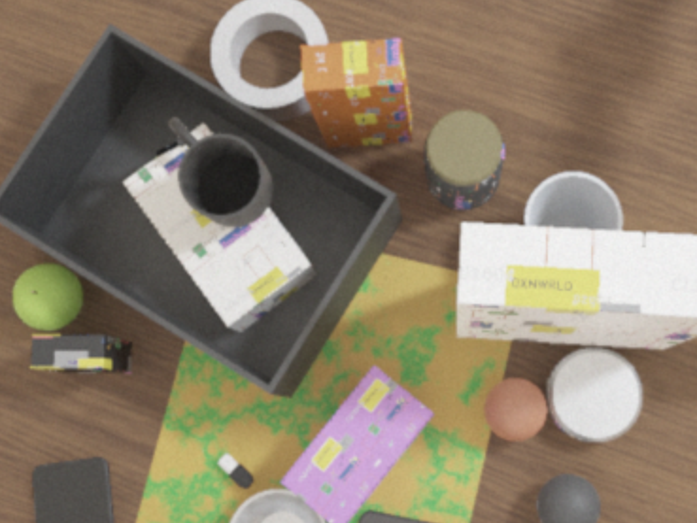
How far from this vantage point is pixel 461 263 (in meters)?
0.764

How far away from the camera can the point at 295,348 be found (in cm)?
93.4

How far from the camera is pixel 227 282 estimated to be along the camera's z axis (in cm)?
100.5

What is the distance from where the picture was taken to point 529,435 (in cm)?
98.3

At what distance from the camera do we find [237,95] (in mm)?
1048

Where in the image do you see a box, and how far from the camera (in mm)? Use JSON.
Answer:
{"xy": [595, 286], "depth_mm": 753}

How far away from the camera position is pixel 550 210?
3.395 ft

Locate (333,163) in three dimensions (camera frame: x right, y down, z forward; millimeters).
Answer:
(-13, -85, 955)

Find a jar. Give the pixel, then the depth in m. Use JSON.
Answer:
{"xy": [463, 159], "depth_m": 0.954}

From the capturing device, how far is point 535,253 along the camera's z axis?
0.760m

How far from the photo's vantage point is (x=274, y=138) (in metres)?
1.017
